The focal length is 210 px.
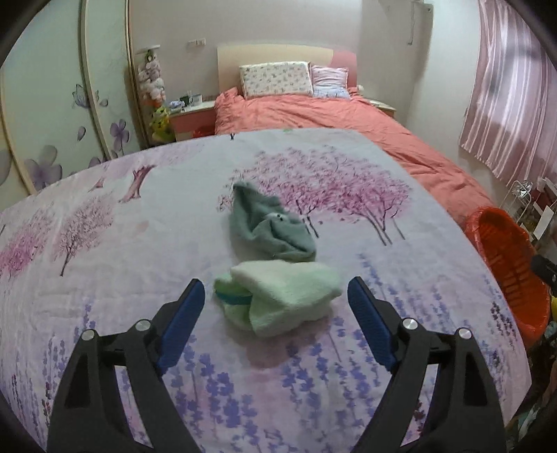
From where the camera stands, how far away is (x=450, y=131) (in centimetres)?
181.0

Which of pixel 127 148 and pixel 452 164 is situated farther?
pixel 127 148

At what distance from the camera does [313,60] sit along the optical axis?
1670 mm

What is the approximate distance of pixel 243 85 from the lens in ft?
5.16

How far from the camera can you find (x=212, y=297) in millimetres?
155

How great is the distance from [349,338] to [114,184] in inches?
14.73

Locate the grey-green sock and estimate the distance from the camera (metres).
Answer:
(272, 229), 0.176 metres

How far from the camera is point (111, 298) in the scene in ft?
0.46

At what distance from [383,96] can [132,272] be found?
3052 mm

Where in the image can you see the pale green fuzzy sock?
[282,296]

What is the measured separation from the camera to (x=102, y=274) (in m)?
0.16

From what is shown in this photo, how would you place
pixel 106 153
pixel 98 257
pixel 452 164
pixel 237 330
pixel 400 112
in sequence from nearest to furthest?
pixel 237 330, pixel 98 257, pixel 452 164, pixel 106 153, pixel 400 112

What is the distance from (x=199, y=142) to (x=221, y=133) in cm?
92.3

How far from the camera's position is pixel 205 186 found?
0.26m

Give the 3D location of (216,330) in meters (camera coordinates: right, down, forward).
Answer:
(-0.044, 0.073, 0.136)

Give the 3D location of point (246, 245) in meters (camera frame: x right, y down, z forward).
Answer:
(-0.028, 0.016, 0.191)

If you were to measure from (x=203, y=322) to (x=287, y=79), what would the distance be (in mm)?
2075

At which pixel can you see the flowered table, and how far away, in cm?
(139, 244), 18.8 cm

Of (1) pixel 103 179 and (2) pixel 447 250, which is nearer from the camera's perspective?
(2) pixel 447 250

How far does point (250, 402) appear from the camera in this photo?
0.10 meters
